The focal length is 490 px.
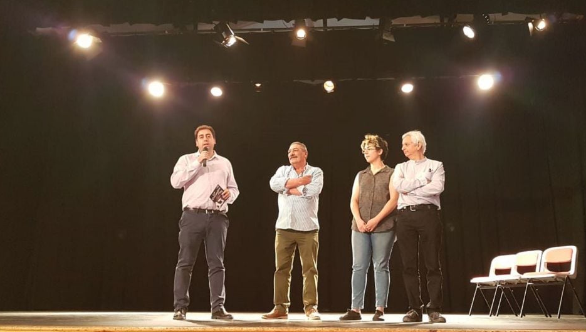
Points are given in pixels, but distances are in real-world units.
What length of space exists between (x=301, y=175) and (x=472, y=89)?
13.5 feet

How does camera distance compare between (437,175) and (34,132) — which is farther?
(34,132)

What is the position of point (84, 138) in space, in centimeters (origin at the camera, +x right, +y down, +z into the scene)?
(-304, -41, 733)

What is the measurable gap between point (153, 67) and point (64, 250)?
287 centimetres

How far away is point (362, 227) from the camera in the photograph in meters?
3.86

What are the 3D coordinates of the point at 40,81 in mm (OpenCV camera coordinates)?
(-3454, -1164, 6878)

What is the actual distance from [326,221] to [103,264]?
330cm

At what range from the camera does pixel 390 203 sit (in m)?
3.84

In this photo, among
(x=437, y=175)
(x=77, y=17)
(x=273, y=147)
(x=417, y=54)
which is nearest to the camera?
(x=437, y=175)

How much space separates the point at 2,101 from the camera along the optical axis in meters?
6.19

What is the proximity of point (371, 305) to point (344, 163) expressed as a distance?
212 centimetres

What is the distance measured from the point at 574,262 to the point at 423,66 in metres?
2.99

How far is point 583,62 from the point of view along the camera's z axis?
6115 mm

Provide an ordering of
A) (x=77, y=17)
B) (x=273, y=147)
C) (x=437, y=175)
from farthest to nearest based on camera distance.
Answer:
(x=273, y=147) → (x=77, y=17) → (x=437, y=175)

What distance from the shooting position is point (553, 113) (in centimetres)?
673

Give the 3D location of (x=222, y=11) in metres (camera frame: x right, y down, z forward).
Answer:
(-0.73, -1.60, 5.11)

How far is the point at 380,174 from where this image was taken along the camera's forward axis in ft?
13.2

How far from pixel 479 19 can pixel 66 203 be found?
19.7 feet

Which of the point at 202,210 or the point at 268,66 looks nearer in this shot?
the point at 202,210

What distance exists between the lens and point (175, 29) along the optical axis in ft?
20.2

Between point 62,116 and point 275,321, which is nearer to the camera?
point 275,321

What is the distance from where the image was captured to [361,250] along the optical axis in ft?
12.8

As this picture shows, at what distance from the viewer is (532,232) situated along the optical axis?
6.91 metres
